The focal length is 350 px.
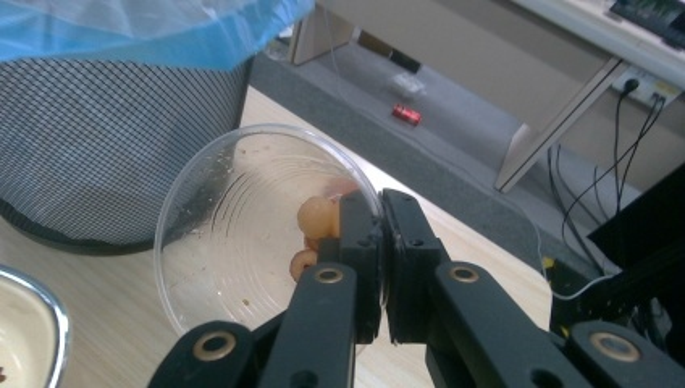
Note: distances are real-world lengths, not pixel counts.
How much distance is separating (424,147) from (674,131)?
862mm

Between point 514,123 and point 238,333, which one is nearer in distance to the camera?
point 238,333

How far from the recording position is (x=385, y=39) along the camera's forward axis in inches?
57.79

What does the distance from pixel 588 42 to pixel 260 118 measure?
1200mm

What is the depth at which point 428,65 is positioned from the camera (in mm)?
1437

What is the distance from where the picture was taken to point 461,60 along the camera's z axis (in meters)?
1.36

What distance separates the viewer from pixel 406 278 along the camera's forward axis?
76 mm

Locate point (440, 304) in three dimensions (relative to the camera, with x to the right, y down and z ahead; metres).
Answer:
(0.019, 0.021, 0.066)

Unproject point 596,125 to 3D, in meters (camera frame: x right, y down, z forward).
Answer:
(0.912, -0.245, 1.246)

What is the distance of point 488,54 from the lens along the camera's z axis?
50.97 inches

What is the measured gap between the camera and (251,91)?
0.47 m

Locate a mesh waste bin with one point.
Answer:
(121, 146)

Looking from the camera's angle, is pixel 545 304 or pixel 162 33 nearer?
pixel 162 33

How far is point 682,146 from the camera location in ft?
3.79

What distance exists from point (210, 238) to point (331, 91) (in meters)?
1.63

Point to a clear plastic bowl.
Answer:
(235, 219)

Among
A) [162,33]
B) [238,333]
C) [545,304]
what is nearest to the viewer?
[238,333]

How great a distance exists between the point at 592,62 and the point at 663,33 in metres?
0.29

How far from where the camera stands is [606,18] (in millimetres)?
1101
